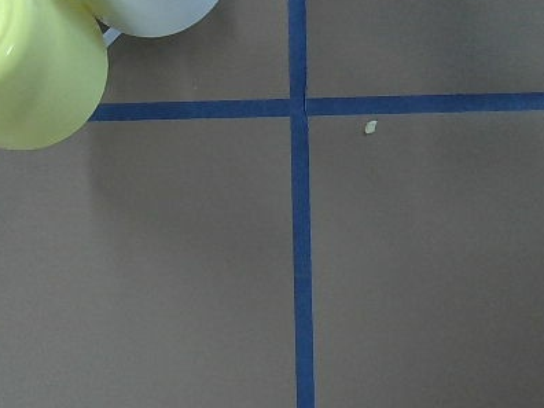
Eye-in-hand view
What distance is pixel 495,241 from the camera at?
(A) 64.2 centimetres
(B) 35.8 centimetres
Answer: B
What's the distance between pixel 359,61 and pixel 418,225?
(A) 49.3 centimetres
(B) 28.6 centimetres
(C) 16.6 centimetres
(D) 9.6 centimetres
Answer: D
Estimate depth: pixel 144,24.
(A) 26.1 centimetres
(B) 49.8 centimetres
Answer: A
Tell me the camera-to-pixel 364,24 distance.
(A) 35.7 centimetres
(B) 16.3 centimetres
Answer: A
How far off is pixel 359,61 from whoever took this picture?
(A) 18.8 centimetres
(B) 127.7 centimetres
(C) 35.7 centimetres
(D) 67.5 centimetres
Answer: C
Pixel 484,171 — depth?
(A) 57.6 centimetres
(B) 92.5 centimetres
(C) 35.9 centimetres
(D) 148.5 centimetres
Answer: C
